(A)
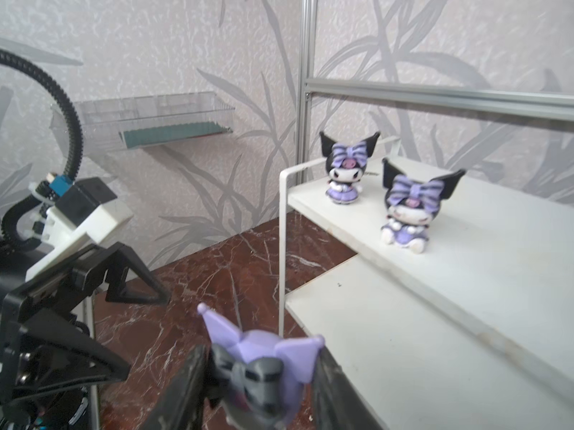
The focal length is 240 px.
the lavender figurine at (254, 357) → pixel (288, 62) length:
79.4 centimetres
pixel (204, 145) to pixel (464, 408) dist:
67.7 centimetres
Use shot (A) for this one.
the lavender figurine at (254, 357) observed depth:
8.5 centimetres
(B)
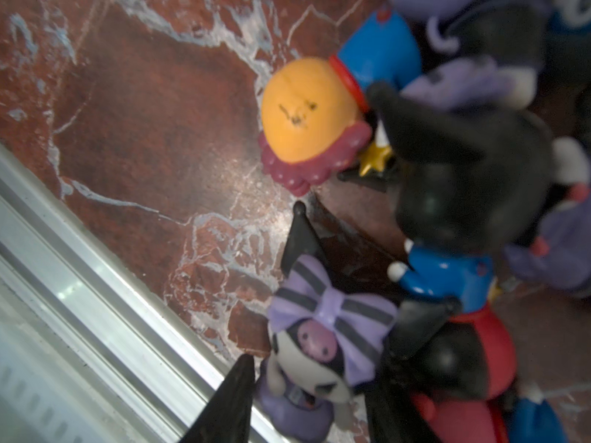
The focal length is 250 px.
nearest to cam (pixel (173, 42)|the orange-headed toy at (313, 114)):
the orange-headed toy at (313, 114)
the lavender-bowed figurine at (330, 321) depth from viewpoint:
6.2 centimetres
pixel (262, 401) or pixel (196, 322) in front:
pixel (262, 401)
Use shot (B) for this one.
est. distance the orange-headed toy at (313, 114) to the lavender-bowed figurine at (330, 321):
4.8 centimetres
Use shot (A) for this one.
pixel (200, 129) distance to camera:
55.6 centimetres
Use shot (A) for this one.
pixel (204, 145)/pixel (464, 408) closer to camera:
pixel (464, 408)
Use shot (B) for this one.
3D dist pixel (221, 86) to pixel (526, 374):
14.3 centimetres
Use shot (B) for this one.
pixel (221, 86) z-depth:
9.1 centimetres
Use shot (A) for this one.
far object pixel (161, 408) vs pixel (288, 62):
pixel (288, 62)
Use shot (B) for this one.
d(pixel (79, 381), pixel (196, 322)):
8.5 centimetres
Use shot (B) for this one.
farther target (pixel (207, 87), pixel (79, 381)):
pixel (79, 381)
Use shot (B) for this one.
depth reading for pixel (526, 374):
8.3 centimetres
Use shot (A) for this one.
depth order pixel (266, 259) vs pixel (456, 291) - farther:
pixel (266, 259)
